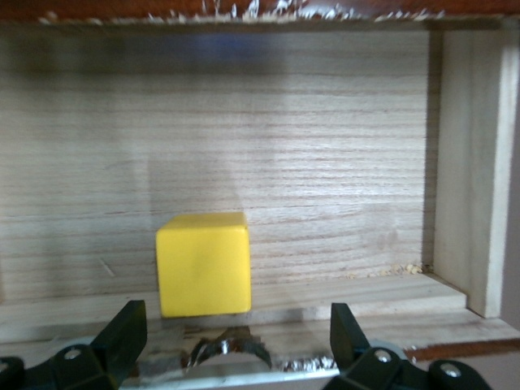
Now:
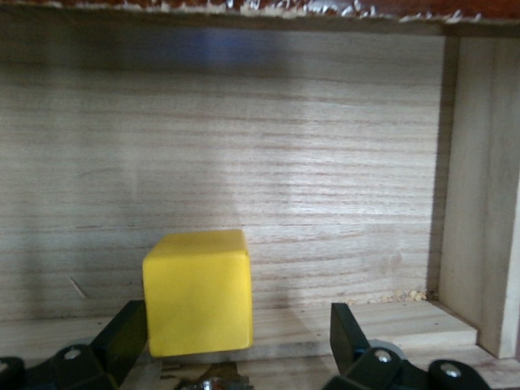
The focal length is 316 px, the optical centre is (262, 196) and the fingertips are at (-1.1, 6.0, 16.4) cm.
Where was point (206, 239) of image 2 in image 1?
[212, 217]
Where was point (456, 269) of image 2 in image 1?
[447, 242]
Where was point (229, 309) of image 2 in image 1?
[230, 277]
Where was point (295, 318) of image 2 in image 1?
[301, 290]
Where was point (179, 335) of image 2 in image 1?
[186, 298]
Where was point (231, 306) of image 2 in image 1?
[232, 275]
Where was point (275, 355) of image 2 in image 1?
[283, 319]
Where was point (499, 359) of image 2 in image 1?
[485, 319]
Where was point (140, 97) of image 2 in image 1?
[157, 97]
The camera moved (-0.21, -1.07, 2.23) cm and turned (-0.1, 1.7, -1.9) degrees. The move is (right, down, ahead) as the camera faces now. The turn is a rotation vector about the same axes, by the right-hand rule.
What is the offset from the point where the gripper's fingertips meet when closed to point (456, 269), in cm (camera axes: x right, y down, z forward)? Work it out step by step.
Match in image 1: (447, 242)
Lens distortion: small
Corrected for the turn = (447, 242) rotated by (0.1, -1.7, 1.9) degrees = (433, 247)
Disparity in x = 433 - 456 = -23 px
Pixels from centre = 433 - 262 = 171 px
Depth = (focal length * move right - pixels from centre * move ahead) / disparity = (316 * (-0.21) - 171 * 2.23) / (-23) = (-66.36 - 381.33) / (-23) = -447.69 / (-23) = 19.5 cm
Right of the camera ≈ 12.2 cm
Down from the camera ≈ 4.6 cm
From the fingertips = (right, down, depth) - fingertips = (12.2, 4.6, 19.5) - (-1.1, 6.0, 16.4) = (13.3, -1.4, 3.1) cm
If I closed now, would that point be between the fingertips? no
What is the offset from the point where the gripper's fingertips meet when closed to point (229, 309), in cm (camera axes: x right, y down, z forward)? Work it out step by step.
Match in image 1: (230, 277)
Lens distortion: small
Corrected for the turn = (230, 277) rotated by (0.1, -1.7, 1.9) degrees = (218, 275)
Disparity in y = 275 - 309 = -34 px
Pixels from centre = 275 - 196 = 79 px
Depth = (focal length * move down - pixels from centre * move ahead) / disparity = (316 * (-1.07) - 79 * 2.23) / (-34) = (-338.12 - 176.17) / (-34) = -514.29 / (-34) = 15.1 cm
Right of the camera = (x - centre x) * depth / focal length = (229 - 262) * 15.1 / 316 = -1.6 cm
Down from the camera = (y - centre y) * depth / focal length = (309 - 196) * 15.1 / 316 = 5.4 cm
From the fingertips = (right, down, depth) - fingertips = (-1.6, 5.4, 15.1) - (-1.1, 6.0, 16.4) = (-0.5, -0.6, -1.3) cm
If I closed now, would that point be between the fingertips? yes
